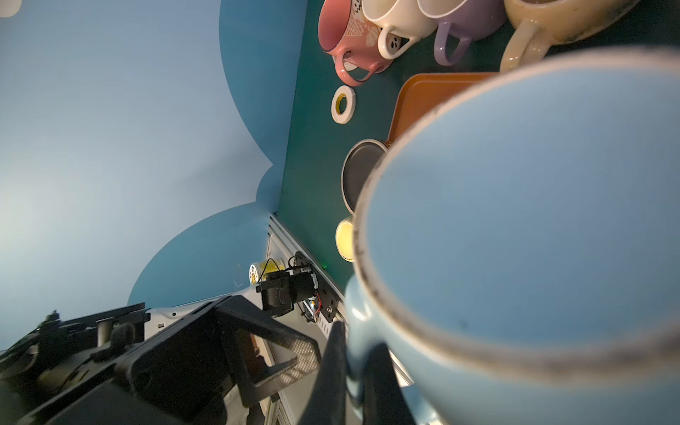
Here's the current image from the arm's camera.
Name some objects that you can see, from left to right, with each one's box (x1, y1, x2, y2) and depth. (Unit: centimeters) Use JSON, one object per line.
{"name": "pink mug", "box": [318, 0, 401, 86], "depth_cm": 33.4}
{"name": "white tape roll", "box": [331, 85, 356, 124], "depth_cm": 50.4}
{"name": "orange tray", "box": [385, 72, 498, 147], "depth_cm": 36.9}
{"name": "beige mug", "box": [500, 0, 640, 73], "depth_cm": 20.6}

